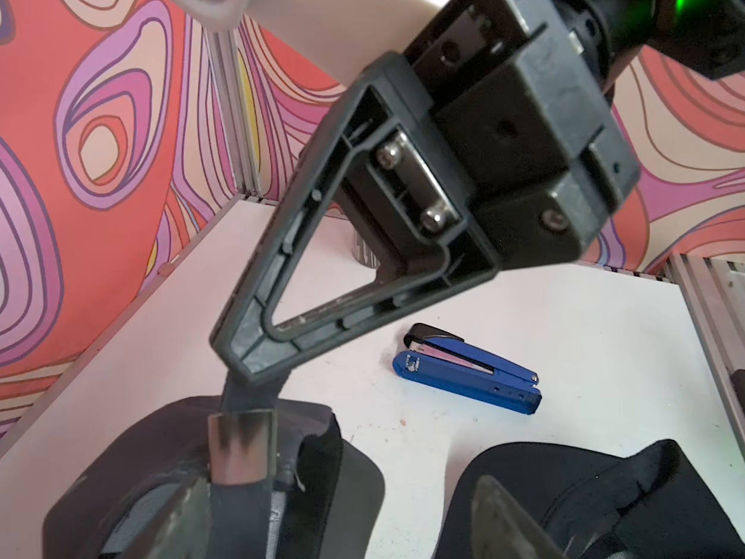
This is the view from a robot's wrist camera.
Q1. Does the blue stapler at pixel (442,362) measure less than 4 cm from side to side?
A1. No.

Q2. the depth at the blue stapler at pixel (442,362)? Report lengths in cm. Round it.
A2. 44 cm.

